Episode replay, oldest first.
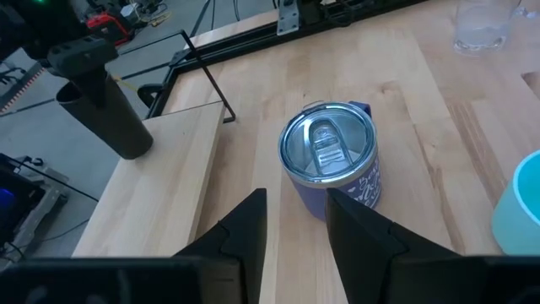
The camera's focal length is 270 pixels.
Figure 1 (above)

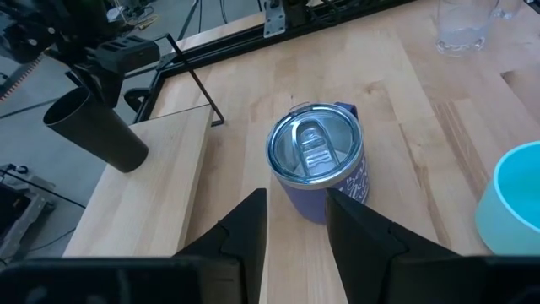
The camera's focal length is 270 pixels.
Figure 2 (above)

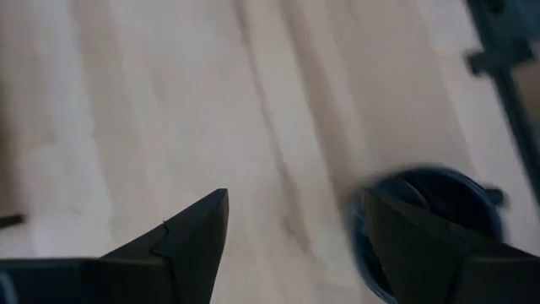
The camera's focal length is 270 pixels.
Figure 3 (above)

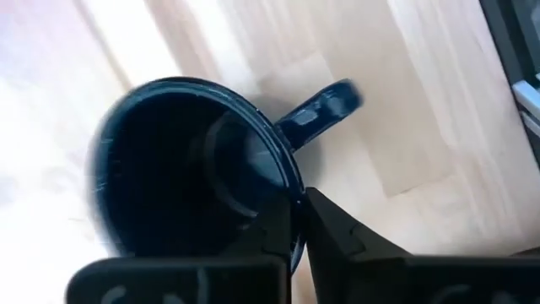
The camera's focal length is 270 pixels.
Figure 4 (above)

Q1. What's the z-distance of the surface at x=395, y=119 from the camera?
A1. Approx. 17.8cm.

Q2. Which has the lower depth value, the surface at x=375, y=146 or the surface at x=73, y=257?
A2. The surface at x=375, y=146.

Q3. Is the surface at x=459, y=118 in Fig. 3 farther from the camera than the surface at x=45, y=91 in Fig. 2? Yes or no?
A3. No.

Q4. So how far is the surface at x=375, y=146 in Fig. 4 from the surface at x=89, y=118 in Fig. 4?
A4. Approx. 21.6cm.

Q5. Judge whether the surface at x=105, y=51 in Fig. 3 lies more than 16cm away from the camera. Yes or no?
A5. Yes.

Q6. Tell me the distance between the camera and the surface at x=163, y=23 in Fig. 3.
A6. Approx. 30.5cm.

